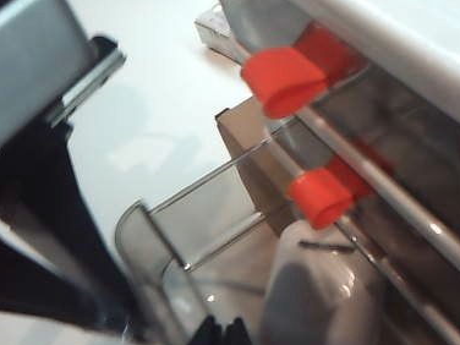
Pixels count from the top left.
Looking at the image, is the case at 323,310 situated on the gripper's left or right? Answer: Right
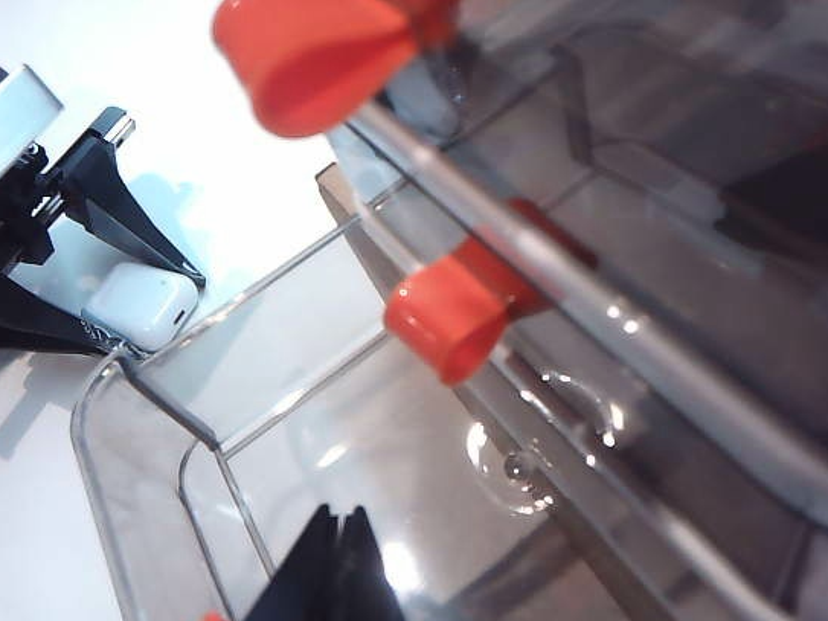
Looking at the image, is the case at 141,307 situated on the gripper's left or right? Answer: Left
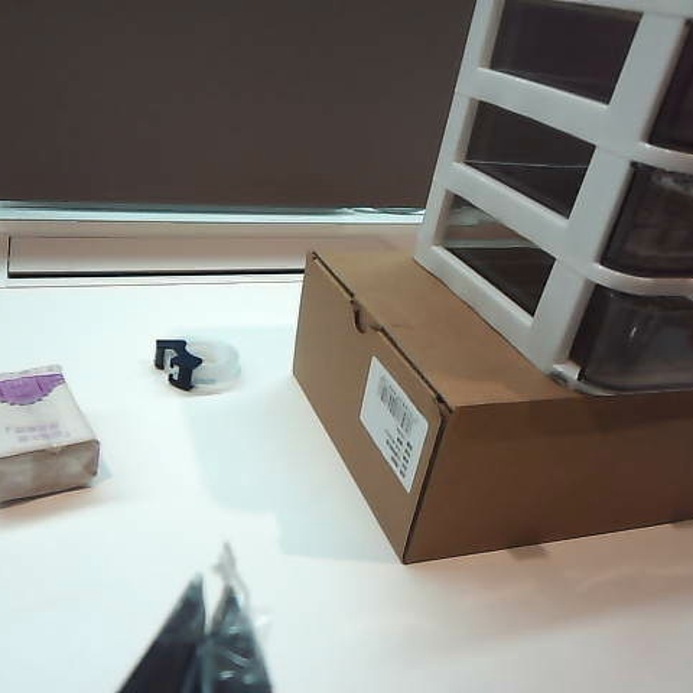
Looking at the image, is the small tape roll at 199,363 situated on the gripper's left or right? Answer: Left
